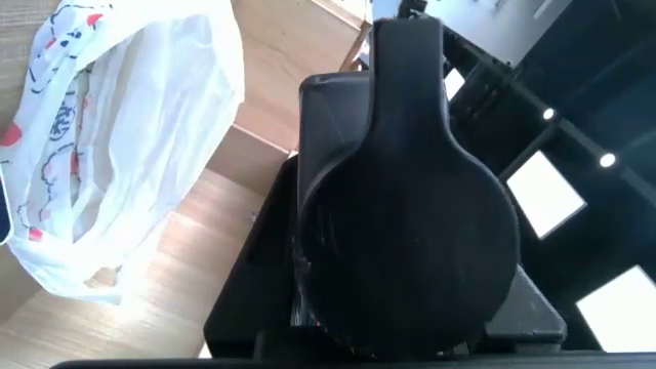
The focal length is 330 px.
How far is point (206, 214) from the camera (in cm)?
74.3
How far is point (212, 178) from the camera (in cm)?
84.3
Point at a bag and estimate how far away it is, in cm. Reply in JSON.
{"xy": [124, 119], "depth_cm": 41.4}
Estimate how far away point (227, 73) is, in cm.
36.6
